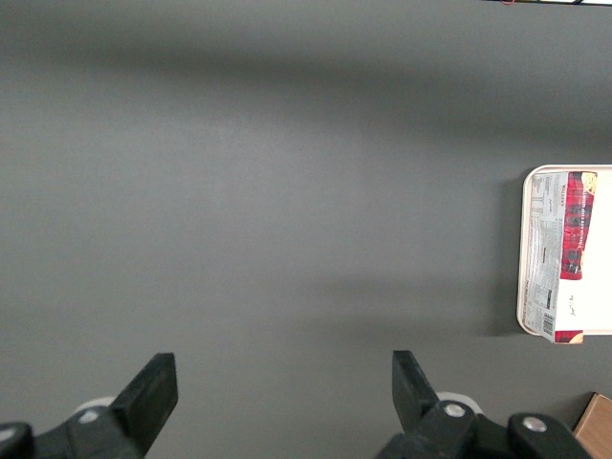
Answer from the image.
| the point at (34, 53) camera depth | 53 cm |
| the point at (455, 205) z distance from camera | 57 cm |
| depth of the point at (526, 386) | 61 cm |
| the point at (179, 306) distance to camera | 58 cm |
